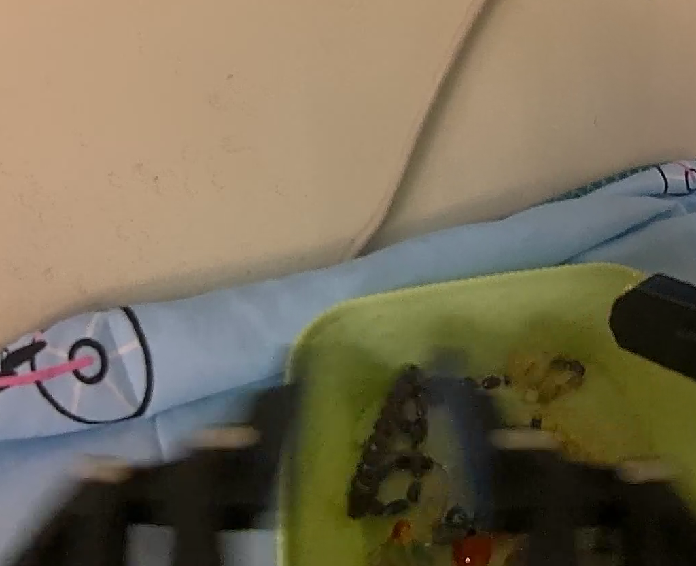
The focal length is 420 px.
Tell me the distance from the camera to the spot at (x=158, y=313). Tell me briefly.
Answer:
18.8 cm or so.
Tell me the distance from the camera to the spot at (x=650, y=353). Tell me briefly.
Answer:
9.3 cm or so.
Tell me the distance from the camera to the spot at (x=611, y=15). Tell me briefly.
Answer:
18.5 cm or so.
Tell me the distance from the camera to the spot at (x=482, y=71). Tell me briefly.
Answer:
18.8 cm or so.
